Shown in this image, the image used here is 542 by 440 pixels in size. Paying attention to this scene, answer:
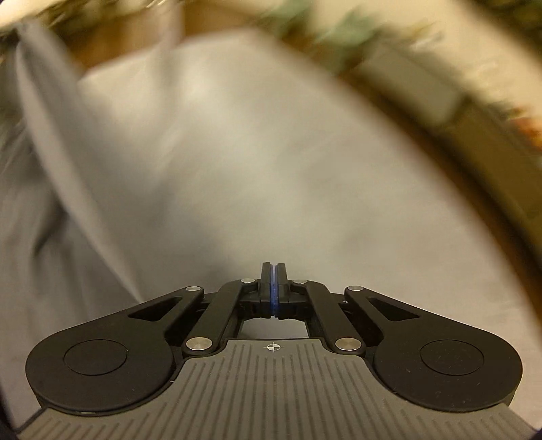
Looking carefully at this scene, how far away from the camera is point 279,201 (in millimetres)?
315

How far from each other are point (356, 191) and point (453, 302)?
0.195m

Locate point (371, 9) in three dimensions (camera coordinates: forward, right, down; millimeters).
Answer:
(1207, 683, -1395)

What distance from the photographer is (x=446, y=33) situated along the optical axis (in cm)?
88.1

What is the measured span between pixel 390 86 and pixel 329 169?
1.158 metres

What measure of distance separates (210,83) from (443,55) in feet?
4.502

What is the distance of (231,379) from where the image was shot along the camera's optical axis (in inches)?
1.85

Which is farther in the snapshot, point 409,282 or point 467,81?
point 467,81

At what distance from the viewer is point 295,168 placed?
343 millimetres

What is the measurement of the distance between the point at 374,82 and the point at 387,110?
0.595 feet

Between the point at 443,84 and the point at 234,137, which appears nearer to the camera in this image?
the point at 234,137

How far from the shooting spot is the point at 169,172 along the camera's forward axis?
12.60 inches

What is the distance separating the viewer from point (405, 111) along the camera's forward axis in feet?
3.811

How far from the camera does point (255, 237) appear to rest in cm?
28.4

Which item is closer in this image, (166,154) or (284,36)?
(166,154)

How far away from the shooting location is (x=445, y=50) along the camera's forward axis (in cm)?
94.6

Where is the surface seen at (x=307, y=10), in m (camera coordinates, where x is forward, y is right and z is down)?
(1.685, 0.311, -1.785)
